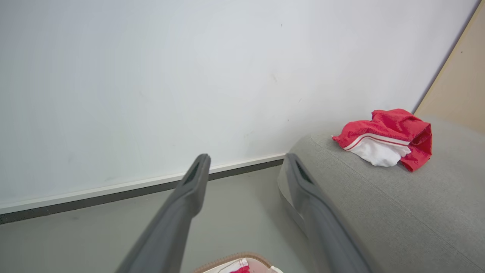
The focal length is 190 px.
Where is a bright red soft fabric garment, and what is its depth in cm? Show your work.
Position in the image: (396, 129)
Edge pixels: (350, 122), (431, 148)
Size in pixels = √((431 - 350)² + (148 - 122)²) = 85 px
Real size ≈ 20.2 cm
Depth = focal length · real size / size in pixels = 190 · 20.2 / 85 = 45.2 cm
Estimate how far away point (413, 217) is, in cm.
34.9
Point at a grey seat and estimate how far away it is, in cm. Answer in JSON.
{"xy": [413, 212], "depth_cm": 35.3}
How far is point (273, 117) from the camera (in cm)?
76.2
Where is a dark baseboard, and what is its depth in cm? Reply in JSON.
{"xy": [116, 195], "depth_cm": 62.0}
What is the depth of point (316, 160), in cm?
51.5
